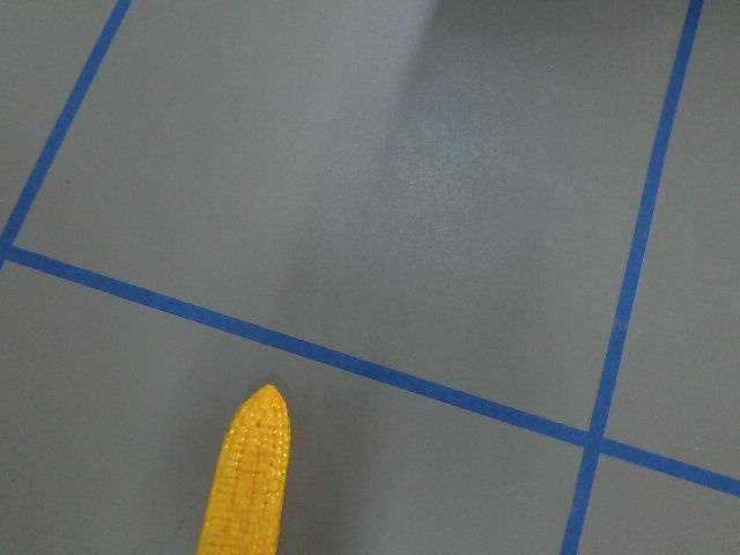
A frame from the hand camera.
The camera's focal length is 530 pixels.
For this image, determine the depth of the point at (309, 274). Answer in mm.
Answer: About 348 millimetres from the camera.
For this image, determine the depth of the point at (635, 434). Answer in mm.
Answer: About 338 millimetres from the camera.
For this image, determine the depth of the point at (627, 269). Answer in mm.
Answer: About 358 millimetres from the camera.
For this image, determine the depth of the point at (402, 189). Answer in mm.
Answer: About 362 millimetres from the camera.
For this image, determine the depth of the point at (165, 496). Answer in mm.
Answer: About 319 millimetres from the camera.
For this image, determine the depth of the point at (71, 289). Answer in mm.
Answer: About 340 millimetres from the camera.
